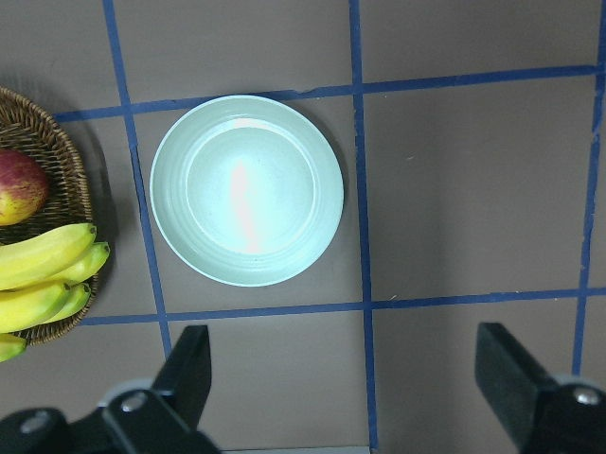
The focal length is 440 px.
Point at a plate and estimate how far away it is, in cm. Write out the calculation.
Position in the image: (247, 180)
Endpoints: (151, 191), (343, 191)
Span in pixels = 343 - 151 = 192 px
True span ~ 19.6 cm
Distance from the camera = focal length * true span / span in pixels = 440 * 19.6 / 192 = 44.9 cm
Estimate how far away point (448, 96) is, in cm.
44.3
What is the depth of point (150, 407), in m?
0.097
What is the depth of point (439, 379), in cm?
52.5
